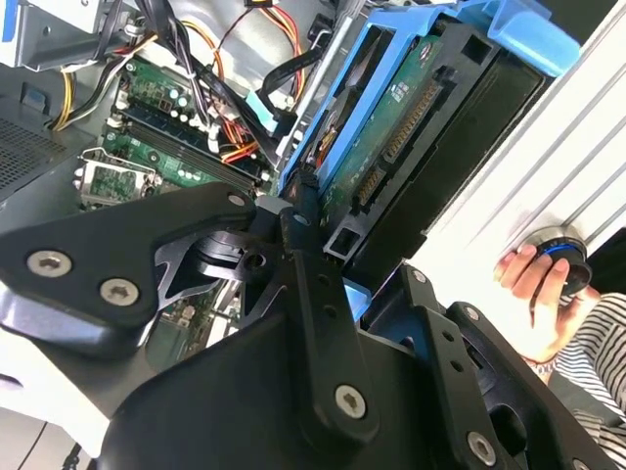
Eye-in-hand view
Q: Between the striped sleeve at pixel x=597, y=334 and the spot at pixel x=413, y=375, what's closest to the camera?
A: spot at pixel x=413, y=375
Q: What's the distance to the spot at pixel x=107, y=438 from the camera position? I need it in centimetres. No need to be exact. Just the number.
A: 5
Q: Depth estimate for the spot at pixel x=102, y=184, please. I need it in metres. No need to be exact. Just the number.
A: 0.40
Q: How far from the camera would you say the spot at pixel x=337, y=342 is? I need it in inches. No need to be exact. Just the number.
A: 3
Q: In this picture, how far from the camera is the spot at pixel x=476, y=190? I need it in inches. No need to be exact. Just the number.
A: 16
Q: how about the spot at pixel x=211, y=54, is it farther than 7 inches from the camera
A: yes
